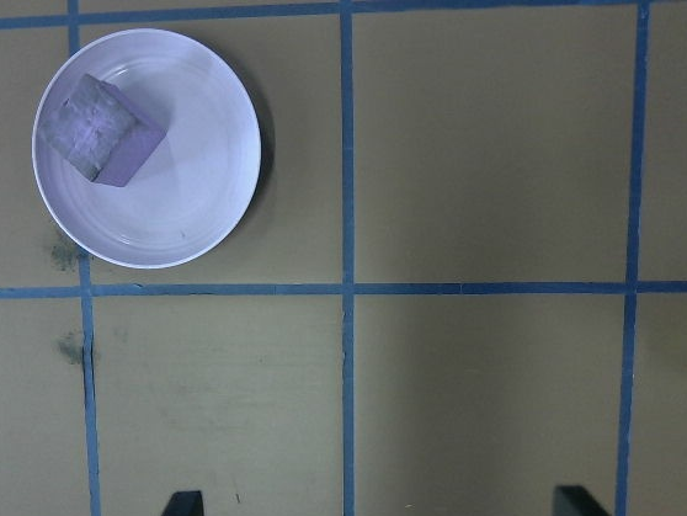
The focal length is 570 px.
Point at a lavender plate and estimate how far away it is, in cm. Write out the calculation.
Position in the image: (203, 185)
Edge pixels: (147, 28), (147, 267)
Apparent size = 267 - 28 = 239 px
Actual size ~ 19.9 cm
Depth = focal length * actual size / apparent size = 570 * 19.9 / 239 = 47.5 cm
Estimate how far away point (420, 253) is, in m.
0.495
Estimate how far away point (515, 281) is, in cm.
49.1
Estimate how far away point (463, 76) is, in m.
0.480
